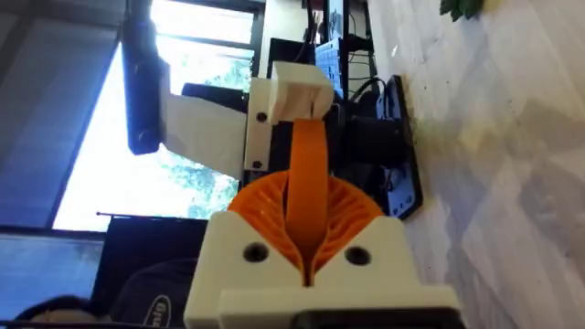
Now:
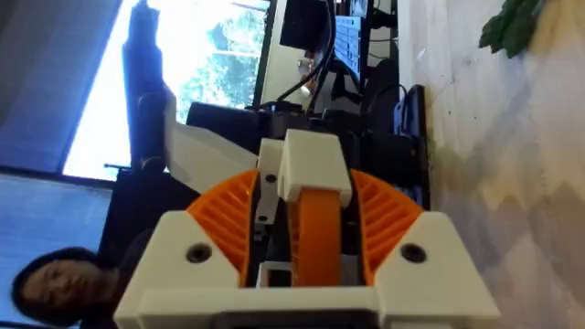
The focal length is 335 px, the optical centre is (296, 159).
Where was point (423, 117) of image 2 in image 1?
[403, 100]
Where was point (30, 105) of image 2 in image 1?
[22, 162]
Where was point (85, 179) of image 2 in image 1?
[76, 232]
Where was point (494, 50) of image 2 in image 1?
[454, 19]
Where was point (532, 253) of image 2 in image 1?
[512, 174]
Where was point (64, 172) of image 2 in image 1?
[54, 226]
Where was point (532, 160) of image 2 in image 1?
[499, 95]
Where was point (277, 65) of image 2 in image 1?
hidden
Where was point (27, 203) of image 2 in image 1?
[14, 261]
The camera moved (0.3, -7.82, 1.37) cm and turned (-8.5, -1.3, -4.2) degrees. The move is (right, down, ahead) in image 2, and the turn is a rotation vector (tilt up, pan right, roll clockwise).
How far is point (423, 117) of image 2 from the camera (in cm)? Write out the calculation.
In image 1: (403, 100)
Lens distortion: small
Corrected for the turn = (403, 100) rotated by (8.5, 1.3, 4.2) degrees = (422, 55)
Parallax in y = 55 − 117 = -62 px
Pixels from centre = 55 − 159 = -104 px
Depth = (focal length × move down − pixels from centre × move ahead) / parallax = (335 × (-7.82) − (-104) × 1.37) / (-62) = (-2619.7 − (-142.48)) / (-62) = -2477.22 / (-62) = 40.0 cm
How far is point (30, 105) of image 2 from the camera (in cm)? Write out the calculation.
In image 1: (22, 162)
Lens distortion: small
Corrected for the turn = (22, 162) rotated by (8.5, 1.3, 4.2) degrees = (33, 93)
Parallax in y = 93 − 105 = -12 px
Pixels from centre = 93 − 159 = -66 px
Depth = (focal length × move down − pixels from centre × move ahead) / parallax = (335 × (-7.82) − (-66) × 1.37) / (-12) = (-2619.7 − (-90.42)) / (-12) = -2529.28 / (-12) = 210.8 cm
